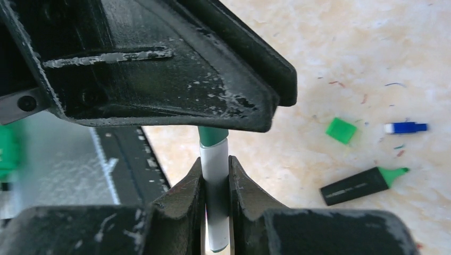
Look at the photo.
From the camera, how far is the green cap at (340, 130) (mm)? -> 294 mm
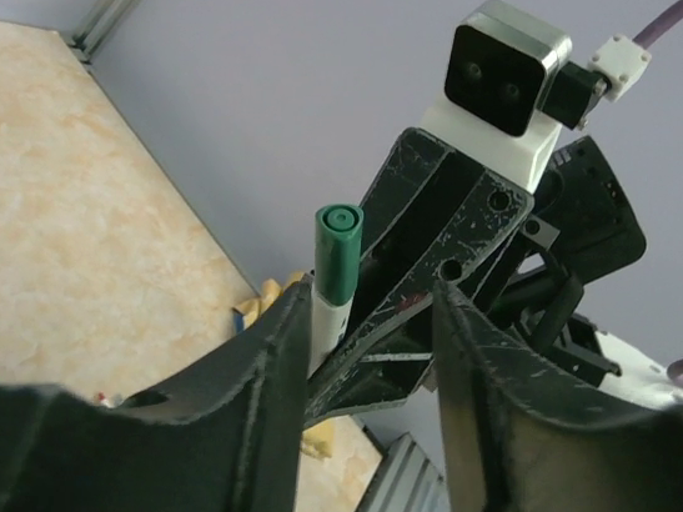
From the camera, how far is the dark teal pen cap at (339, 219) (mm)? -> 136 mm
